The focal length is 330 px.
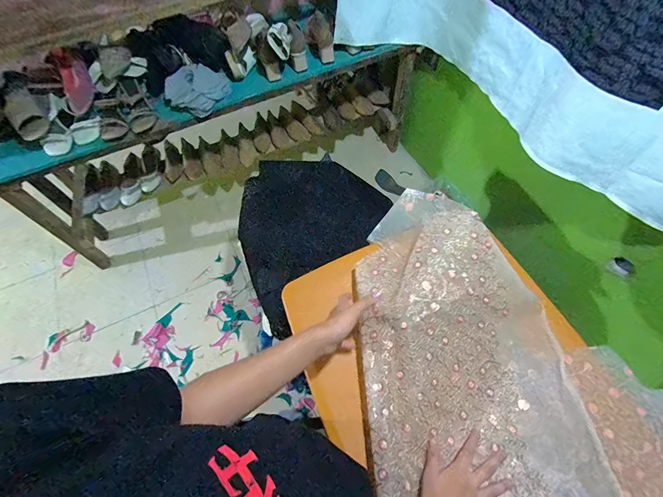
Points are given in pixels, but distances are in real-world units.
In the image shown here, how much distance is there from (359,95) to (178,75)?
85.0 cm

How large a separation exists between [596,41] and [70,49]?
1326 millimetres

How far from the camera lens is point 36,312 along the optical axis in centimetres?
145.8

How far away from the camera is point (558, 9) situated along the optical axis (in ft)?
2.410

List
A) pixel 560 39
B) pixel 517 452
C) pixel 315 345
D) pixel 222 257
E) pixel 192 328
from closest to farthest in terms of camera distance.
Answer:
pixel 315 345
pixel 517 452
pixel 560 39
pixel 192 328
pixel 222 257

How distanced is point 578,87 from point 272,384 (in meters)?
0.891

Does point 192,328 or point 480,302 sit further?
point 192,328

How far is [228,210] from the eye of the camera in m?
1.820

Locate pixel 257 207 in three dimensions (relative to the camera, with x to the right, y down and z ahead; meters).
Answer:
(-0.228, -0.125, 1.002)

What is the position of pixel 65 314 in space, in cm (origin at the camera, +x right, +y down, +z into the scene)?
(-119.0, 29.8, 145.7)

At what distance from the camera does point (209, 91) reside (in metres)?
1.086

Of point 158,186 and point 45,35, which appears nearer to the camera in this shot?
point 45,35

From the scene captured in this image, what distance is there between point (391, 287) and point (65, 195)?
4.040ft

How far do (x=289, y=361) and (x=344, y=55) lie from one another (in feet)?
3.604

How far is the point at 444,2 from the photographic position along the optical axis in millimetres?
1017

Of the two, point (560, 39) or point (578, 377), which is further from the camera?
point (560, 39)

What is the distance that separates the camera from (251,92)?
44.67 inches

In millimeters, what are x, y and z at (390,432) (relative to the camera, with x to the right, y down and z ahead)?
(88, 277, 488)

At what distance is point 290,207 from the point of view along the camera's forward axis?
3.168 feet

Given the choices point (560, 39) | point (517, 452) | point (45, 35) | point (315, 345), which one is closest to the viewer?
point (315, 345)

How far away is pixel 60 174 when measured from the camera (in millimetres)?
1052

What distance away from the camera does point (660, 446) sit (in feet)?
1.695

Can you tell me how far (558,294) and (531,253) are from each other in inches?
6.91
